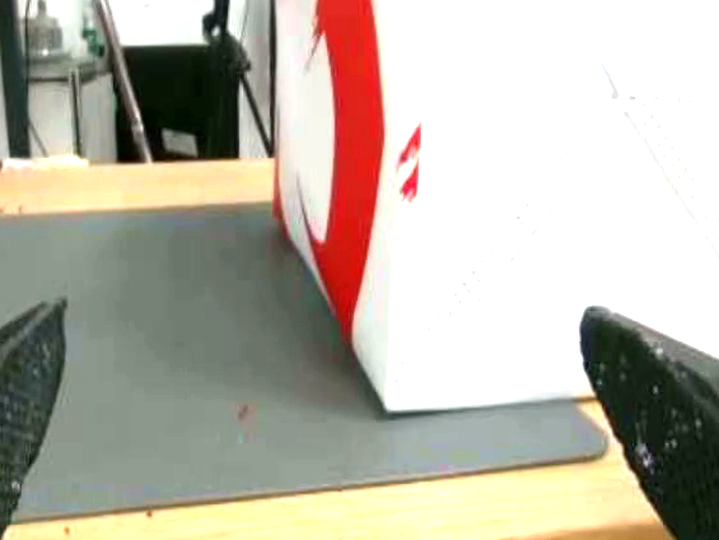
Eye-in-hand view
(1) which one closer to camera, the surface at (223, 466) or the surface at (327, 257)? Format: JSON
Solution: {"result": "surface at (223, 466)"}
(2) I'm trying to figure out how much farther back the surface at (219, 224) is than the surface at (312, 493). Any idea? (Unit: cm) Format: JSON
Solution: {"result_cm": 32.6}
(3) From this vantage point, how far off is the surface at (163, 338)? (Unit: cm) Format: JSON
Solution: {"result_cm": 31.4}
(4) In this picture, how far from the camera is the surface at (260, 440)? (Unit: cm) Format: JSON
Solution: {"result_cm": 23.1}
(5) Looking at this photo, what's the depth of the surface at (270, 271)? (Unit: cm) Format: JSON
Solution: {"result_cm": 41.5}
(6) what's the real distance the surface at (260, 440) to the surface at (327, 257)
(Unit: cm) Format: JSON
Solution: {"result_cm": 10.0}
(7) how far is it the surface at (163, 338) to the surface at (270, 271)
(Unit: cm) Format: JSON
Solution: {"result_cm": 11.3}
